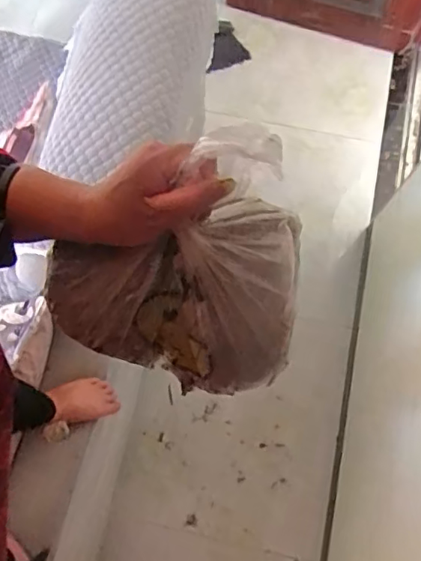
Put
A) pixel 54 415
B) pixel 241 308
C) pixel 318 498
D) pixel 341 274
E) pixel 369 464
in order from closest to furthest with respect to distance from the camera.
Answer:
pixel 241 308 → pixel 54 415 → pixel 369 464 → pixel 318 498 → pixel 341 274

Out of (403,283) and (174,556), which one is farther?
(174,556)

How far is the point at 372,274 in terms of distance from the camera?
1825 mm

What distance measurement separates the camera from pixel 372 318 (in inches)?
70.26

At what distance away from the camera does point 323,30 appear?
2.34 metres

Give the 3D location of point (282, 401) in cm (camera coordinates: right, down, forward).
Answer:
(25.8, 43.4, 200.7)

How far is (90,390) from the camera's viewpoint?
121.0 cm

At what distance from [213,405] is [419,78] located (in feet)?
5.27

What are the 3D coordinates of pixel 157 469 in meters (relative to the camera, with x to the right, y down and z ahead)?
(-0.190, 0.678, 1.999)

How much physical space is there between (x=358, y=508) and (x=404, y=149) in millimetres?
1392

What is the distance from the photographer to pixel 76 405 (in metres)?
1.19

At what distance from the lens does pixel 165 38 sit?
1.27 m

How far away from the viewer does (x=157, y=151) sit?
1.151 feet

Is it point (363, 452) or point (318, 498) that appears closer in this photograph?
point (363, 452)

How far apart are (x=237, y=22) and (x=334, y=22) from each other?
414 mm

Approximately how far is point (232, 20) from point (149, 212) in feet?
7.40

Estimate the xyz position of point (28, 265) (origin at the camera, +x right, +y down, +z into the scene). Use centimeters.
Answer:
(-39.9, -3.3, 119.5)

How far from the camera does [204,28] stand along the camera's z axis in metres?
1.35

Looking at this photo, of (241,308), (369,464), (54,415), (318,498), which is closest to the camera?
(241,308)

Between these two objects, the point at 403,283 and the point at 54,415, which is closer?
the point at 54,415

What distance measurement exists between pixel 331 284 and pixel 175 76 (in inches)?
48.38

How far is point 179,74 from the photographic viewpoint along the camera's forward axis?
1.28m

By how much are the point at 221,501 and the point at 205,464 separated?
134 millimetres
